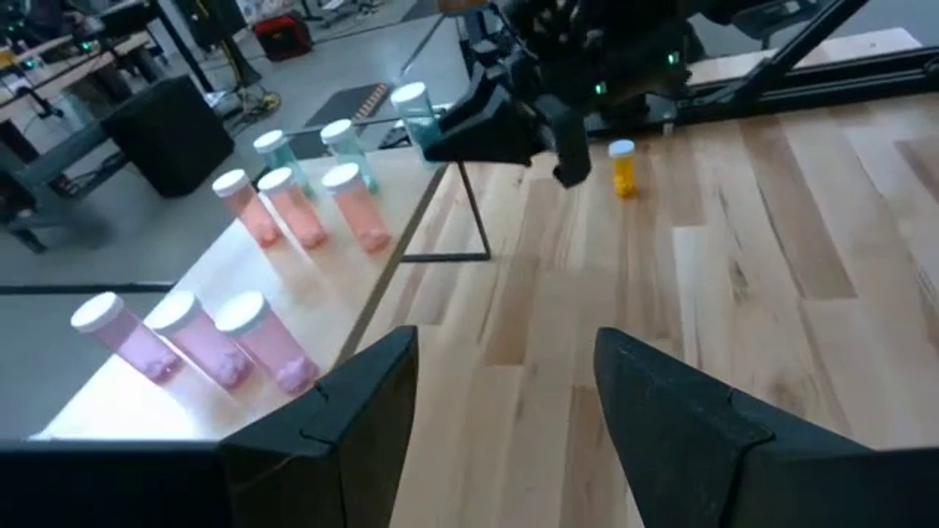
The distance from the fingertips to the pink bottle at 103,320 is 27.2 cm.
